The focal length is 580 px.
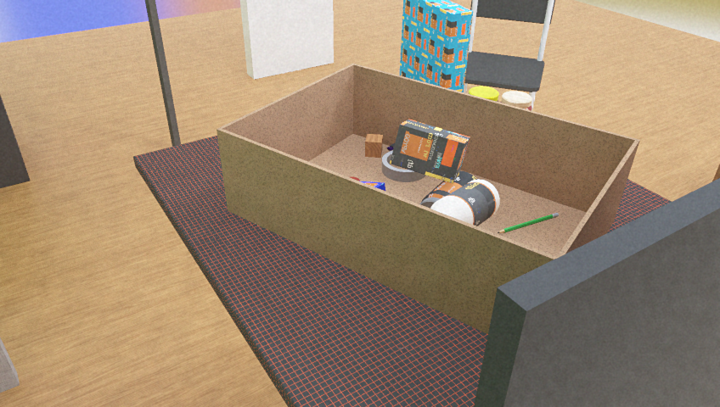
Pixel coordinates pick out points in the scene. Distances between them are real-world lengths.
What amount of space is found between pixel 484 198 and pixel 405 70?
0.567 m

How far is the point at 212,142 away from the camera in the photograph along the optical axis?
1308 mm

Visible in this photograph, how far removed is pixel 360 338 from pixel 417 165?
0.327 m

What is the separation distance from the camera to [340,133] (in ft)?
4.261

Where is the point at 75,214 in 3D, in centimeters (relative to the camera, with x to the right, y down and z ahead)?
(-129.9, 4.9, 263.5)

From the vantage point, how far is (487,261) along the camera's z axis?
0.770 m

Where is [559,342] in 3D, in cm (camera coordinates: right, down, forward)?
(10.9, 7.6, 31.7)

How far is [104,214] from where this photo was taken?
8.638 ft

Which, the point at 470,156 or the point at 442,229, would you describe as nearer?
the point at 442,229

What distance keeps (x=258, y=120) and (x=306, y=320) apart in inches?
15.81

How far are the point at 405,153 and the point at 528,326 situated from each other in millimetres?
726

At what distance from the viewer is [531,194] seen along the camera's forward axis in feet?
3.733

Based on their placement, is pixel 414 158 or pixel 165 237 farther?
pixel 165 237

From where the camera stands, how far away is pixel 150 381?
1.865m

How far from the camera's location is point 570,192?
3.570ft

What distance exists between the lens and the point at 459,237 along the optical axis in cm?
77.9

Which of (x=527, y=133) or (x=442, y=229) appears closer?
(x=442, y=229)
